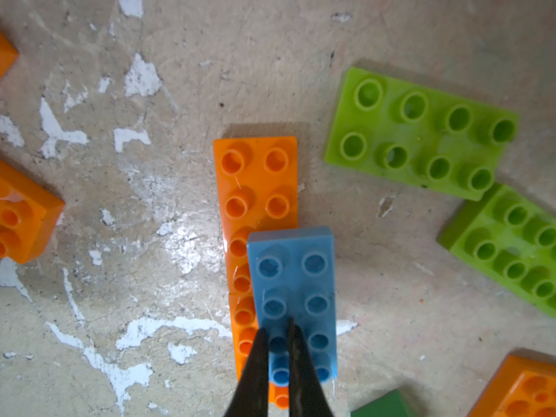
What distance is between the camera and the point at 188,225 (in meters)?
0.108

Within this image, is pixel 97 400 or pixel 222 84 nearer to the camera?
pixel 222 84

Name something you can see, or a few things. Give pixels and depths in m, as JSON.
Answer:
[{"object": "blue brick", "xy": [291, 281], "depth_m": 0.087}]

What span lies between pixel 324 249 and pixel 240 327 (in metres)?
0.057

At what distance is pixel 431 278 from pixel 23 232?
0.609 ft

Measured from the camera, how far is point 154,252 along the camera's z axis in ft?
0.369

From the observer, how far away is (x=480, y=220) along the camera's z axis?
9.5 cm

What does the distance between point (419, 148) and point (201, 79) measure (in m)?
0.086

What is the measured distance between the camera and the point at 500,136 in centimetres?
8.3

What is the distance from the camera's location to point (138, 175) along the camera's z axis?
10.2 centimetres

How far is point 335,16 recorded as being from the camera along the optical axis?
8.4 cm

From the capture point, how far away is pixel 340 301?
11.8 centimetres

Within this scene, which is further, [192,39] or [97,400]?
[97,400]

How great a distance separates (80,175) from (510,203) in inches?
6.96

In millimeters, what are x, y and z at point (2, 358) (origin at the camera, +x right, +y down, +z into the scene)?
(-160, 81, 134)

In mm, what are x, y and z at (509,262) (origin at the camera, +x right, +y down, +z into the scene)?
(94, 20, 95)

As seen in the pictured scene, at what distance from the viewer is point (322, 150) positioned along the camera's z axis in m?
0.098

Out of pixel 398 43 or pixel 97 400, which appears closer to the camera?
pixel 398 43
